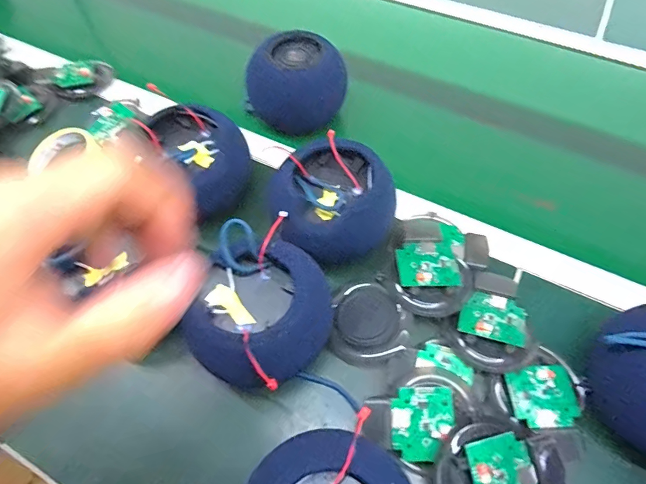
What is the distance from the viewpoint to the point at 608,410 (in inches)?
14.59

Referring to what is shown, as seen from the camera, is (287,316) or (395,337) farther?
(395,337)

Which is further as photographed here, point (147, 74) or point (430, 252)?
point (147, 74)

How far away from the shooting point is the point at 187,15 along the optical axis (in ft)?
2.625

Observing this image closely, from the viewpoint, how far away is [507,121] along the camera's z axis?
1.811 ft

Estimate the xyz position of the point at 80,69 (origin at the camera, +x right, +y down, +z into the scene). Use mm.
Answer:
(-372, -266, 618)

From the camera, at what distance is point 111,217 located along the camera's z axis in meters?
0.151

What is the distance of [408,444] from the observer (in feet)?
1.151

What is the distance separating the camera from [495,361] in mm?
388

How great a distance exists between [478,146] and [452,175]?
52 mm

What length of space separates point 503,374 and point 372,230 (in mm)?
187

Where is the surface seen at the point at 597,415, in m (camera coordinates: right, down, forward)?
(0.254, 0.160, 0.374)

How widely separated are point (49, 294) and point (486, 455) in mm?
339

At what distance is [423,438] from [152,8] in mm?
871

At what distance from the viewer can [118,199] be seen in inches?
5.90

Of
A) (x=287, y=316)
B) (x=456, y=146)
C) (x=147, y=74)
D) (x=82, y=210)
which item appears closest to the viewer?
(x=82, y=210)

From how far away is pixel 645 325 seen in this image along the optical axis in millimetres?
334

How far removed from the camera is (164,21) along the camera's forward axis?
2.661 feet

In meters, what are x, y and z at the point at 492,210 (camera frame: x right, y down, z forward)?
(0.240, -0.044, 0.573)

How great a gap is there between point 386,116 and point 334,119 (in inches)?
2.84

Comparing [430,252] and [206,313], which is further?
[430,252]

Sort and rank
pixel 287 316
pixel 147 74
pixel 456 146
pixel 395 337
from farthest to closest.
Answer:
pixel 147 74 > pixel 456 146 > pixel 395 337 > pixel 287 316

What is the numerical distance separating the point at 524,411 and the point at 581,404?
6.1cm
